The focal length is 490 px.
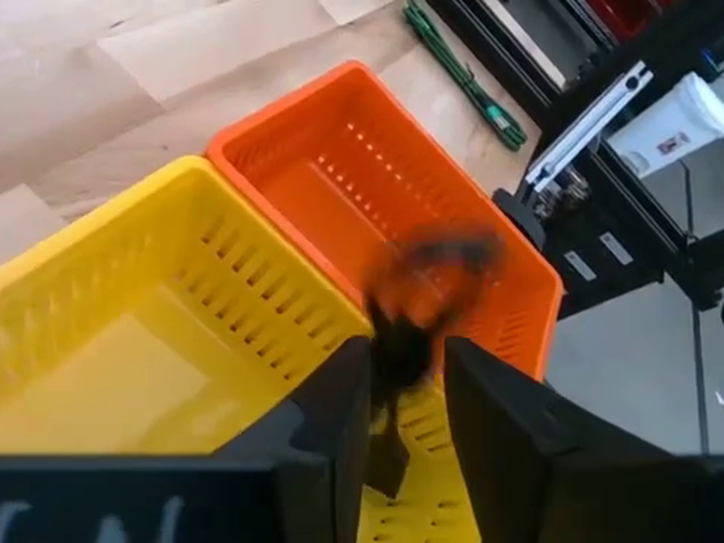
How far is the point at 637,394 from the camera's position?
2.062 metres

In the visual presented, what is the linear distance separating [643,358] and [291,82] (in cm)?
241.0

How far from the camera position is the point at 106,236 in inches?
5.21

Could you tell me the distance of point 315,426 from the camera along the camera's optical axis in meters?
0.066

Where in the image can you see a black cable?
(401,341)

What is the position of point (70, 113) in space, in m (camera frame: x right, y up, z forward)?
(-0.128, 0.069, 0.215)

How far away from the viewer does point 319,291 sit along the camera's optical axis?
0.162 metres

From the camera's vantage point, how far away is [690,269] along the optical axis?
542 mm

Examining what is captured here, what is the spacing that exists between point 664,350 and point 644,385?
38.8 centimetres

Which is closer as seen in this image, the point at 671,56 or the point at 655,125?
the point at 671,56

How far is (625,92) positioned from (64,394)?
495mm

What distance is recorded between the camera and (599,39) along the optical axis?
12.218 ft

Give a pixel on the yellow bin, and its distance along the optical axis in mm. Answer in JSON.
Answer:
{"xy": [104, 347], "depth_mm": 172}

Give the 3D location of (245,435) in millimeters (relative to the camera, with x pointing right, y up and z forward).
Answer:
(-16, -22, 65)

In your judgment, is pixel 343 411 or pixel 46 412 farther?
pixel 46 412

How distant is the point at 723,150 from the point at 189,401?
18.245 feet

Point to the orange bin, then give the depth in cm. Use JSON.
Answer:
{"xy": [332, 166], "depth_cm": 27.2}

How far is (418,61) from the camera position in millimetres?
429

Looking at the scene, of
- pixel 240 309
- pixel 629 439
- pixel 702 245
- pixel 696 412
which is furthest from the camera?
pixel 696 412

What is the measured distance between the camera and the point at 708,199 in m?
3.563
